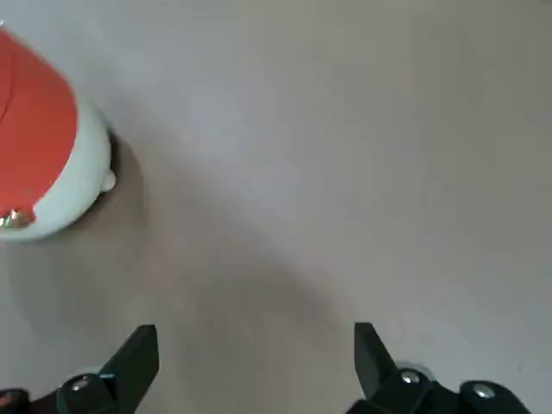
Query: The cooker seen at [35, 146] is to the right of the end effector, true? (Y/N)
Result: N
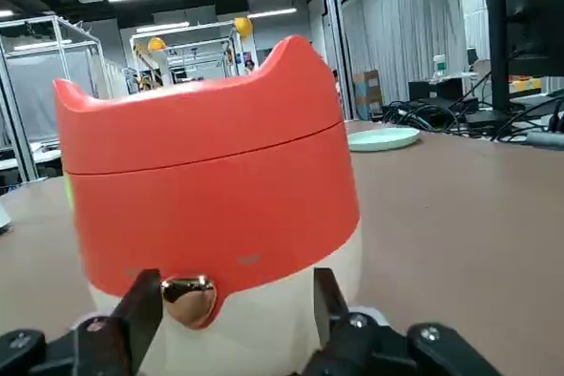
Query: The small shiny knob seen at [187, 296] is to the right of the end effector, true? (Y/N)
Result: N
